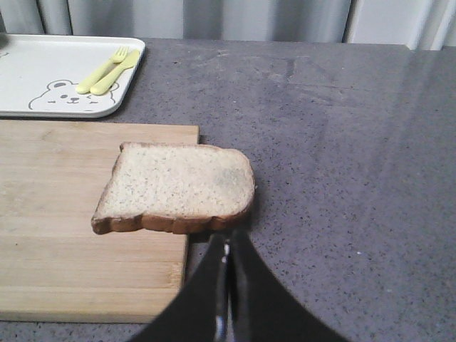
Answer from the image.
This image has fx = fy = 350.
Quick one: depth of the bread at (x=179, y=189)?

0.322 metres

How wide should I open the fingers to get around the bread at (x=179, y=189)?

0.136 metres

